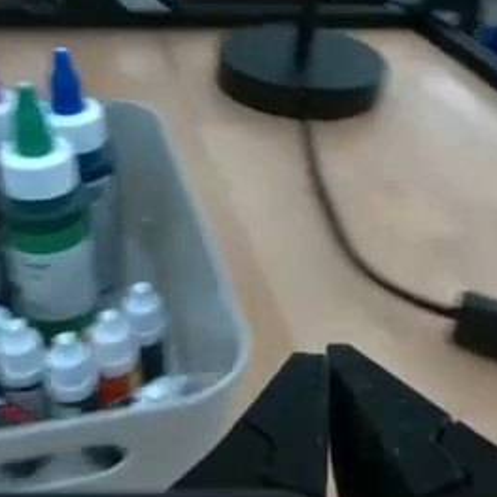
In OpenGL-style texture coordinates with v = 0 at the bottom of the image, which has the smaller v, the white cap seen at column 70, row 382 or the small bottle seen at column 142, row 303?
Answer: the white cap
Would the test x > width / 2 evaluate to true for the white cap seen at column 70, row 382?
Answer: no
